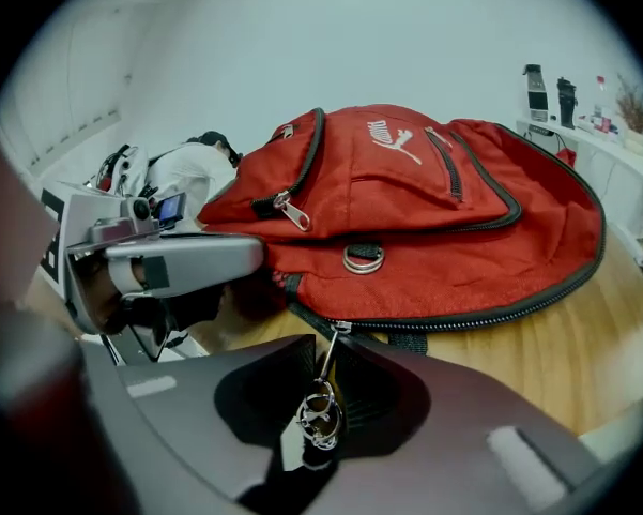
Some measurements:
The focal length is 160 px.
Give me the direct distance from the surface at column 185, row 277 to the surface at column 418, row 132.
[A] 0.140 m
[B] 0.268 m
[C] 0.513 m
Answer: B
Looking at this photo, what's the depth of the surface at column 362, row 227?
[A] 0.164 m
[B] 0.117 m
Answer: B
Tell me: the surface at column 418, row 132 or the surface at column 440, row 264, which is nearer the camera?
[A] the surface at column 418, row 132
[B] the surface at column 440, row 264
Answer: B
How far back from the lens is the surface at column 426, row 169?
[A] 0.218 m
[B] 0.065 m
[C] 0.119 m
[D] 0.035 m
Answer: C
